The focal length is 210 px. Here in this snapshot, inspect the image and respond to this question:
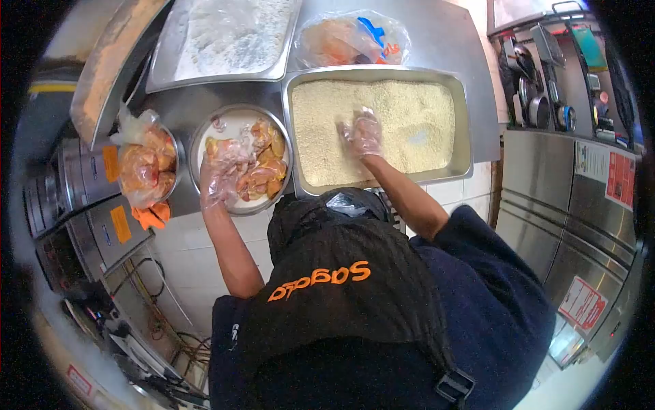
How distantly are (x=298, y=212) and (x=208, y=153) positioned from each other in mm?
238

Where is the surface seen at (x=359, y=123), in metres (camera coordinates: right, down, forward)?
(0.075, -0.201, 0.508)

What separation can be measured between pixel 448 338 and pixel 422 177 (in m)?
0.476

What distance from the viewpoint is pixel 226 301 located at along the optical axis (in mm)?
313

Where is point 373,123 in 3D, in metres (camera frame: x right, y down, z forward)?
(0.114, -0.203, 0.512)

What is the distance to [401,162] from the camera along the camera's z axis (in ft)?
1.934

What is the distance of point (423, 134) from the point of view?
57.7cm

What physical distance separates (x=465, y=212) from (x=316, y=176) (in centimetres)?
38.9

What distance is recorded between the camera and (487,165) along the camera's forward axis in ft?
4.875

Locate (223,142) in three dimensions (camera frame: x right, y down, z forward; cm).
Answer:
(-22.7, -12.5, 39.2)

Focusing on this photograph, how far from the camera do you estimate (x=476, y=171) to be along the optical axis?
58.53 inches

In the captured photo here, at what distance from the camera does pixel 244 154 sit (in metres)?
0.436

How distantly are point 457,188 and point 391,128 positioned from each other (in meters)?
1.338

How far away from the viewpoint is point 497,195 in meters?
1.441

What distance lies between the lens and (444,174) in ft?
1.969

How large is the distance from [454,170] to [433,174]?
82 mm

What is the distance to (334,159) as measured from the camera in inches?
21.74
